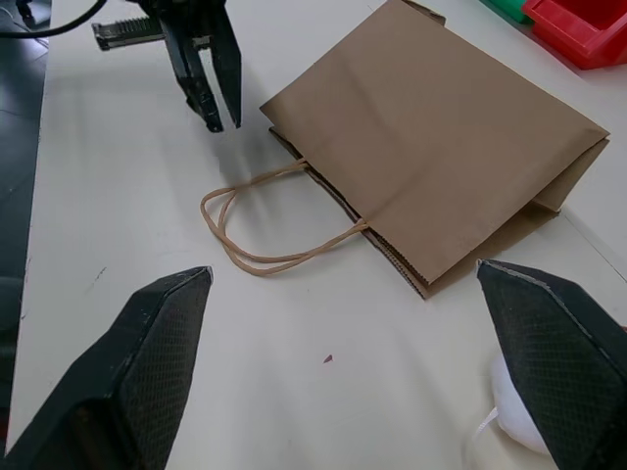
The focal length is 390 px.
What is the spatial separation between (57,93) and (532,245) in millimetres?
413

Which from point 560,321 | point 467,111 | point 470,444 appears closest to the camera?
point 560,321

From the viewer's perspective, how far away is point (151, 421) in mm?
65

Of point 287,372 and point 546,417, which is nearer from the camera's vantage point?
point 546,417

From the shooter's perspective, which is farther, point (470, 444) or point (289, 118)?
point (289, 118)

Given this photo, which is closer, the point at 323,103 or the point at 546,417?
the point at 546,417

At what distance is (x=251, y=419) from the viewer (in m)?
0.198

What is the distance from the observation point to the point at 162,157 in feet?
1.005

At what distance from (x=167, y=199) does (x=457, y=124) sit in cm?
21.4

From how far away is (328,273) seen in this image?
25.5 centimetres

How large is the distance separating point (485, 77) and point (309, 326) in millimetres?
212

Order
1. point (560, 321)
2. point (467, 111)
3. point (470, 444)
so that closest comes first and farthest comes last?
point (560, 321) < point (470, 444) < point (467, 111)

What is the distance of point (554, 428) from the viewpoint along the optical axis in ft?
0.233

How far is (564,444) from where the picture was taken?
2.70 inches

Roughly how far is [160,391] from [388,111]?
0.889 ft

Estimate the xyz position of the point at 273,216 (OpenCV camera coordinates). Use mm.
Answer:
(-25, -13, 280)

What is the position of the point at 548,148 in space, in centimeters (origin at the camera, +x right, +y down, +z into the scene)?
(15.0, -5.4, 23.9)

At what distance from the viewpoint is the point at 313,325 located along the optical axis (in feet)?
0.764

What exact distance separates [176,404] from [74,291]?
0.201 metres

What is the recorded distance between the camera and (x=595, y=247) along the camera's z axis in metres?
0.280

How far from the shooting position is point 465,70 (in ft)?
0.917

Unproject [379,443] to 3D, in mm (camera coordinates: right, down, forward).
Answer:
(37, 106, 196)

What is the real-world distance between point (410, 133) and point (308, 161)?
0.080 metres
